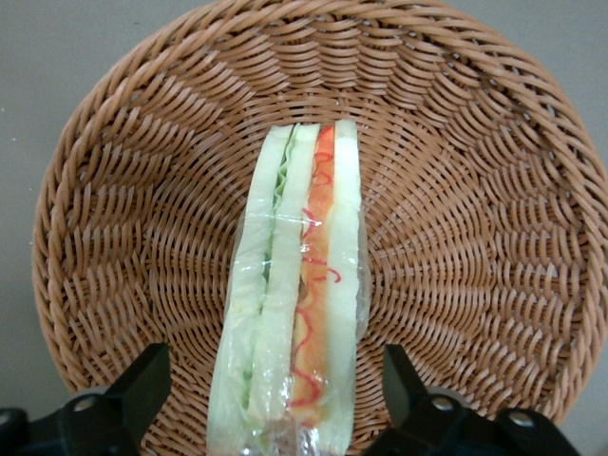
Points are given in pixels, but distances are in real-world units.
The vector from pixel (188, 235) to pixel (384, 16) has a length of 156 millimetres.
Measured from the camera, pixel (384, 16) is 156 millimetres away.
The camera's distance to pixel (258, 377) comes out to 123 millimetres.
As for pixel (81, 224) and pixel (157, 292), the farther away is pixel (157, 292).
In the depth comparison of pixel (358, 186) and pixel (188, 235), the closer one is pixel (358, 186).
